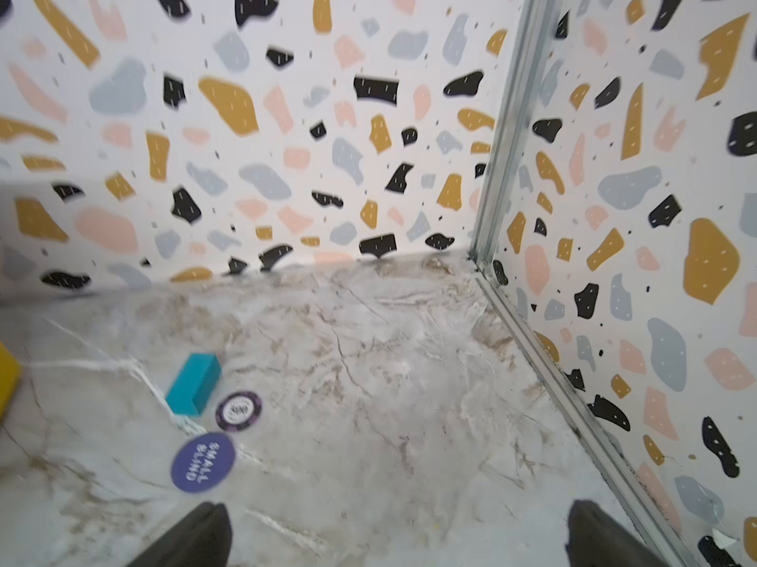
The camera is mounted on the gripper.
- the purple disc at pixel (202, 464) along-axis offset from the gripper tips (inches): 6
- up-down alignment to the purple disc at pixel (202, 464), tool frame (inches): down: 6
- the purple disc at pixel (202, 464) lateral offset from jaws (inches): left: 6
